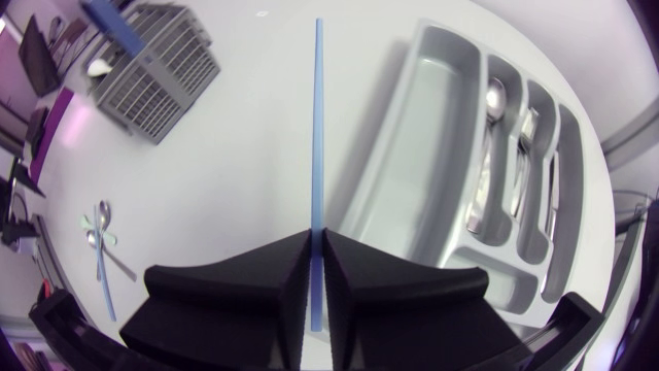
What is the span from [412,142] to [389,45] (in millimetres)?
152

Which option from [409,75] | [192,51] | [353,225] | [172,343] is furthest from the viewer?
[192,51]

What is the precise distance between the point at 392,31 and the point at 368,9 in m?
0.068

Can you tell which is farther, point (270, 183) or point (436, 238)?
point (270, 183)

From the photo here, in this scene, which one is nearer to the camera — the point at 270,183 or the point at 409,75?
the point at 409,75

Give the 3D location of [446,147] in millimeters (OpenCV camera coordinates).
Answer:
(137, -28, 227)

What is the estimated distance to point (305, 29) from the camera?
30.2 centimetres

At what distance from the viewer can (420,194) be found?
21.5 cm

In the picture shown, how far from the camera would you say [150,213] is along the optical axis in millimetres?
231

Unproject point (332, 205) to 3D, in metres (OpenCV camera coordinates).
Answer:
(0.011, 0.030, 0.220)

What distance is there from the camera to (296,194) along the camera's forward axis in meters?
0.227

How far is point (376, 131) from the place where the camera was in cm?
24.0

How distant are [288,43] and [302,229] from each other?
0.250 meters

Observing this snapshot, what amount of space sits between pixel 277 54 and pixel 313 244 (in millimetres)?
277

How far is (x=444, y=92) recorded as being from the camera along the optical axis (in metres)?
0.250

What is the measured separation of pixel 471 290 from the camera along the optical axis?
0.121 ft

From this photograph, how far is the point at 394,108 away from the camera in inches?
7.41
